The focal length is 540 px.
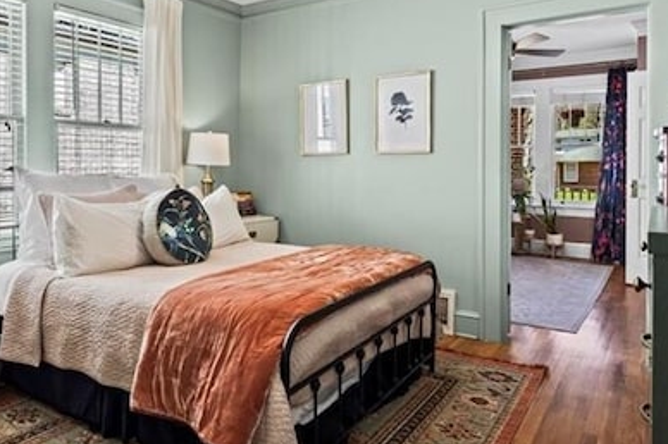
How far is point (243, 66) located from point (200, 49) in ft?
1.75

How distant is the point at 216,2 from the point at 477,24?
2266mm

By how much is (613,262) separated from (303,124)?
453 cm

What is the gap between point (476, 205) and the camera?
13.0 ft

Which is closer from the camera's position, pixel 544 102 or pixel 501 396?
pixel 501 396

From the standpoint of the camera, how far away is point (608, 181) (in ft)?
23.0

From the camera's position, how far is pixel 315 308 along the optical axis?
212cm

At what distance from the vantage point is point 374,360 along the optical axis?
2617 millimetres

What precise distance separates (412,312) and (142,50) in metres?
2.80

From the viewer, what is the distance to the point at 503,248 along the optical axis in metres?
3.92

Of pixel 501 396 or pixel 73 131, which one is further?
pixel 73 131

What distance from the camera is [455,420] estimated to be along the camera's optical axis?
2.75 m

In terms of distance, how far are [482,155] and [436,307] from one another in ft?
4.02

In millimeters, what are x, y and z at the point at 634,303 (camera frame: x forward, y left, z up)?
(5111, -2648, -704)

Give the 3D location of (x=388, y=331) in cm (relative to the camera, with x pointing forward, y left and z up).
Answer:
(269, -25, -52)

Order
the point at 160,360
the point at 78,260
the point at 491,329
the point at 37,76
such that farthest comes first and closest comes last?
1. the point at 491,329
2. the point at 37,76
3. the point at 78,260
4. the point at 160,360

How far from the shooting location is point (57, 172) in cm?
351

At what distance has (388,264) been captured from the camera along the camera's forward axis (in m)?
2.93

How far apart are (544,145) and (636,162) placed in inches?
88.7

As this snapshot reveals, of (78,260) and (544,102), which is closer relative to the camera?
(78,260)

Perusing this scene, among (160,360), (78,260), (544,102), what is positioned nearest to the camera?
(160,360)

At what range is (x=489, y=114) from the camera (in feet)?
12.6

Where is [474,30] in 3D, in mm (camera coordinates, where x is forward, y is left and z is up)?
(3850, -993, 1376)
